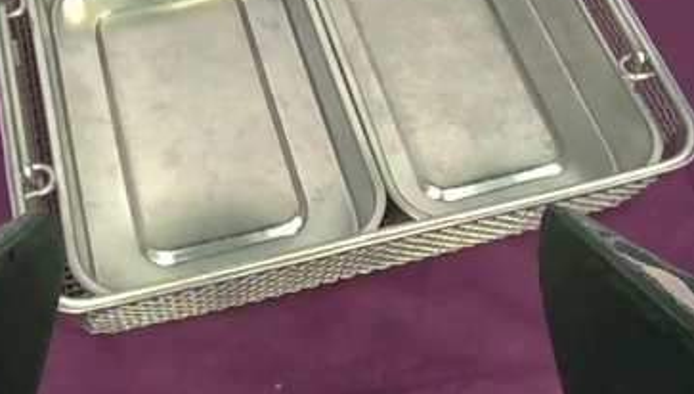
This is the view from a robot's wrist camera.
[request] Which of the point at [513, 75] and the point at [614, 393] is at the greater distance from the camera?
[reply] point at [513, 75]
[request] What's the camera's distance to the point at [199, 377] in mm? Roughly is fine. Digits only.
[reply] 422
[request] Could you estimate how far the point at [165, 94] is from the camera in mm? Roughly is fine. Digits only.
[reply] 485
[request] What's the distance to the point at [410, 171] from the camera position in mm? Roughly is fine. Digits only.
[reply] 482
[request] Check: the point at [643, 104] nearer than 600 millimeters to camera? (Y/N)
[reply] Y
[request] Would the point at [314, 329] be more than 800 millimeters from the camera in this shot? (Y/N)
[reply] N
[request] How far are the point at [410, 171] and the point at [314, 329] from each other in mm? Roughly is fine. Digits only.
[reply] 108
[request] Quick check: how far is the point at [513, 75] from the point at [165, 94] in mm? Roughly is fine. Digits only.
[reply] 214
